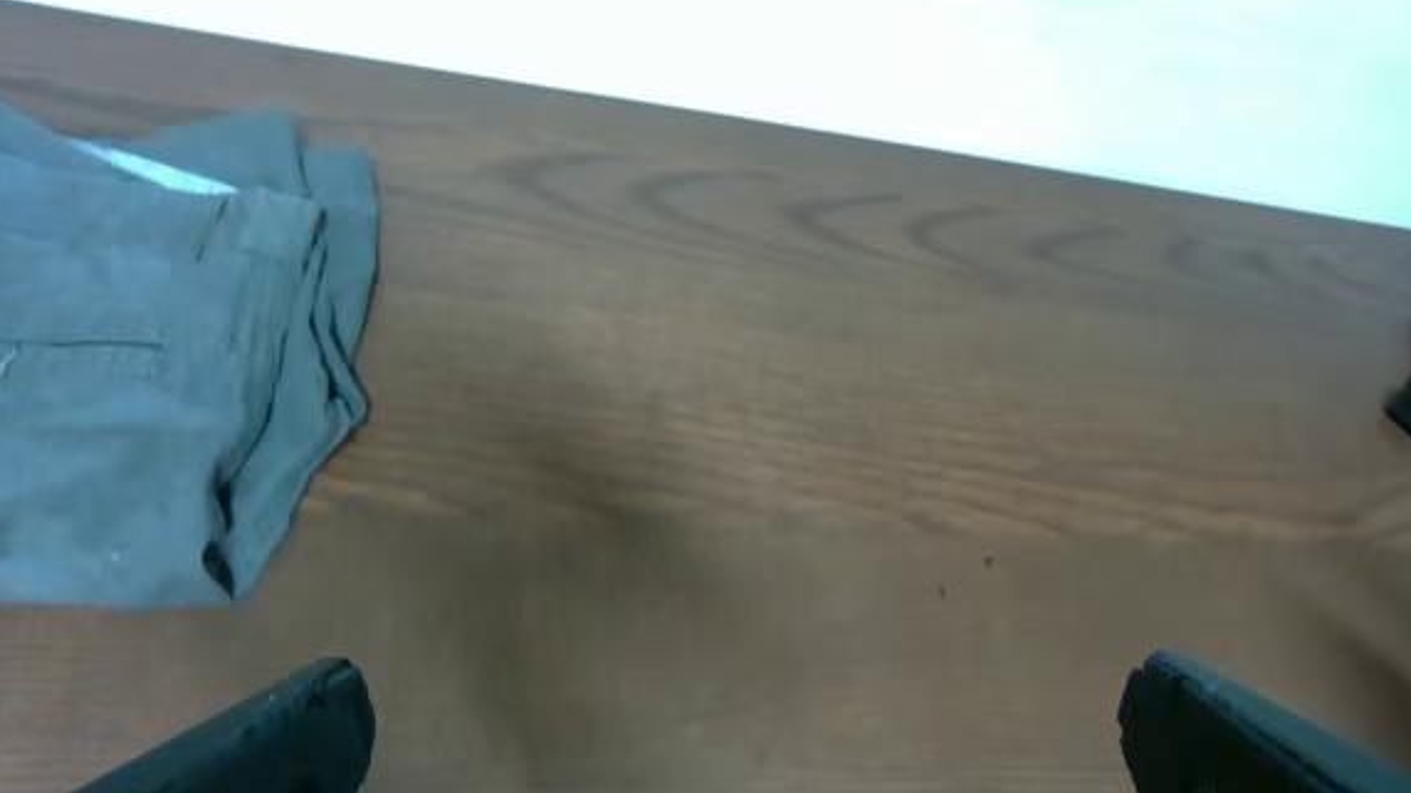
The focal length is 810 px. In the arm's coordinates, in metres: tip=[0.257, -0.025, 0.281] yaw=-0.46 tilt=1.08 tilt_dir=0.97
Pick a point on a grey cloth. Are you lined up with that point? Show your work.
Grey cloth: pixel (159, 305)
Where the gripper would land if lowered vertically: below the image
Offset right in the image ≈ -0.233 m
Offset up in the image ≈ 0.242 m
Image right, in the arm's axes = (cos(yaw), sin(yaw)) = (cos(-0.46), sin(-0.46)) = (0.896, -0.444)
Image up, in the arm's axes = (-sin(yaw), cos(yaw)) = (0.444, 0.896)
Move = offset right × image right + offset up × image up = -0.233 × (0.896, -0.444) + 0.242 × (0.444, 0.896) = (-0.101, 0.320) m
New position = tip + move = (0.257, -0.025) + (-0.101, 0.320) = (0.156, 0.295) m
Length of the move = √((-0.101)² + 0.320²) = 0.336 m
Lined up (within 0.02 m)? 0.336 ≥ 0.02, so no
